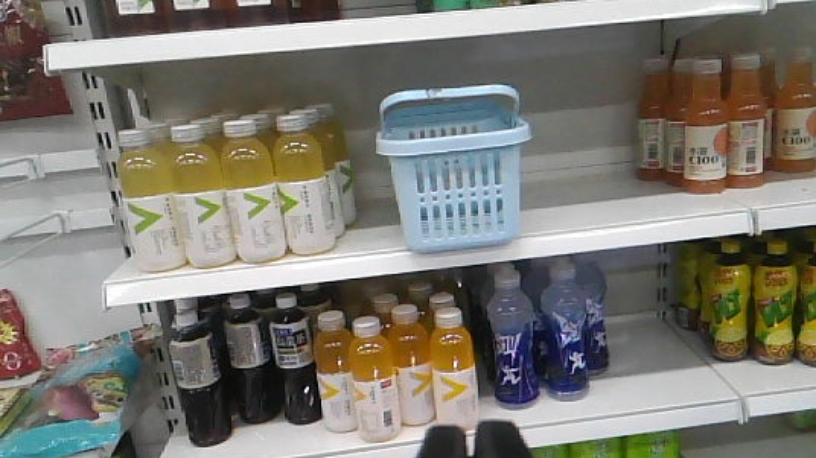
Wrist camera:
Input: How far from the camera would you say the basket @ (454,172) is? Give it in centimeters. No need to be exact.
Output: 87 cm
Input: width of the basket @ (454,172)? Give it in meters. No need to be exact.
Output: 0.15 m
